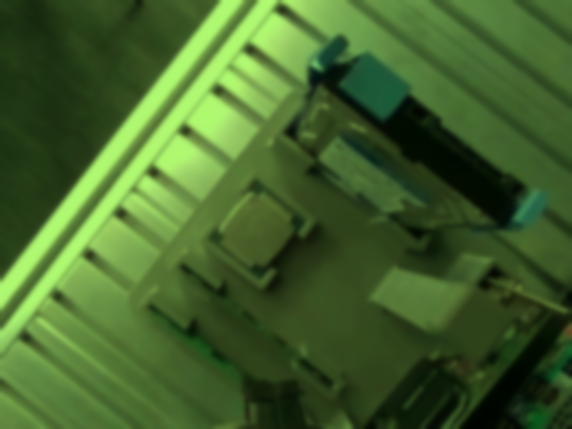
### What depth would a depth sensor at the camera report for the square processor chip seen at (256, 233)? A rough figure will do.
34 centimetres

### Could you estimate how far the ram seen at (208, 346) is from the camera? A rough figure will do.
34 centimetres

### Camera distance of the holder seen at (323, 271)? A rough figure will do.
36 centimetres

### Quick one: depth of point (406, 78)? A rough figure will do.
38 centimetres

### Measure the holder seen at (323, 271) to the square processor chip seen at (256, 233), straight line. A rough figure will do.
6 centimetres

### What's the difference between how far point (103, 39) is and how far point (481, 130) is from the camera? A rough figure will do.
82 centimetres

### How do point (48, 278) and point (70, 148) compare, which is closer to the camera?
Point (48, 278)

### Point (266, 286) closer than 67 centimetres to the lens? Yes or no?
Yes

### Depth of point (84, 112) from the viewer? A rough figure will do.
118 centimetres

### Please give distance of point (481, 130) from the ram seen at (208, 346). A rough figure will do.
26 centimetres

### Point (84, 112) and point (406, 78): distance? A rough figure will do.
102 centimetres

